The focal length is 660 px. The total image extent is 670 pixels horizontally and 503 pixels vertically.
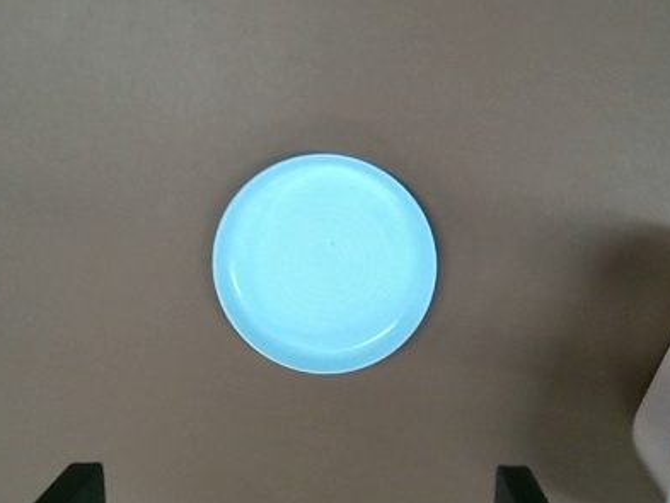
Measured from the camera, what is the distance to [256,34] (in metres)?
0.54

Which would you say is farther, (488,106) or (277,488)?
(277,488)

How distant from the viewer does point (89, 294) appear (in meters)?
0.59

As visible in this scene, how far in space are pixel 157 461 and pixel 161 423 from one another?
0.123ft

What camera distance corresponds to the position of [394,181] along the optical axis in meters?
0.54

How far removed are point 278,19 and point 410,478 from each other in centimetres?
41.6

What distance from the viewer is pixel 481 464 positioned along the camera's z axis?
0.59 meters

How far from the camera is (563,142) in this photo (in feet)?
1.78

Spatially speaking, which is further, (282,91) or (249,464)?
(249,464)

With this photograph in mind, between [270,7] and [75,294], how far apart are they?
0.981ft

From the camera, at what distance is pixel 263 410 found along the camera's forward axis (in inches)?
23.46

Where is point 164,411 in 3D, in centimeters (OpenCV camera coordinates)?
(-15.5, 14.6, 60.1)

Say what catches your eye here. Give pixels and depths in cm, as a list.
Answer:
- blue plate (324,265): 56.4 cm

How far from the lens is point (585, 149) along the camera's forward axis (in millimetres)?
542

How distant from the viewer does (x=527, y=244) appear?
1.829 ft

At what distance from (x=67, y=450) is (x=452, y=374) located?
36.2cm

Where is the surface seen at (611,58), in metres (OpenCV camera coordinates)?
(0.223, -0.155, 0.528)
